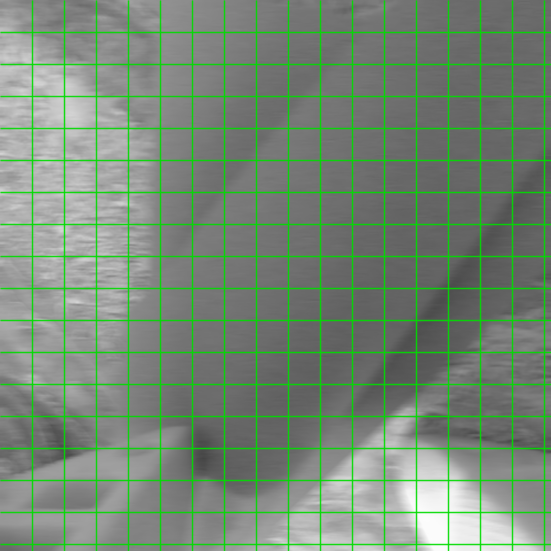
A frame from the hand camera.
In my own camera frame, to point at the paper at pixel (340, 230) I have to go up.
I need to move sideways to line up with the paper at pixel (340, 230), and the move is 0.004 m to the right.
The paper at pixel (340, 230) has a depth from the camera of 0.074 m.
